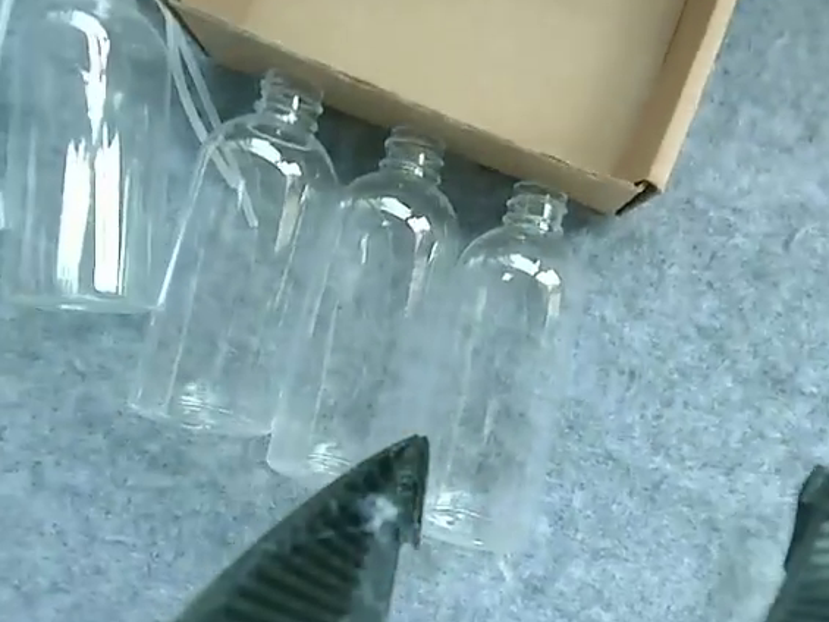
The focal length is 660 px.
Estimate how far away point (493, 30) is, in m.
0.230
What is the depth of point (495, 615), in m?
0.222
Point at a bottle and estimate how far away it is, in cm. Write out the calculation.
Position in the image: (245, 263)
Edges: (196, 429), (298, 90)
Apparent size = √((298 − 196)² + (429 − 90)²) = 354 px
Actual size ≈ 11.4 cm
Distance = focal length × actual size / apparent size = 660 × 11.4 / 354 = 21.3 cm
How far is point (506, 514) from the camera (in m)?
0.224
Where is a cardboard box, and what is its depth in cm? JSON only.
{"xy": [565, 84], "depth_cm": 23.0}
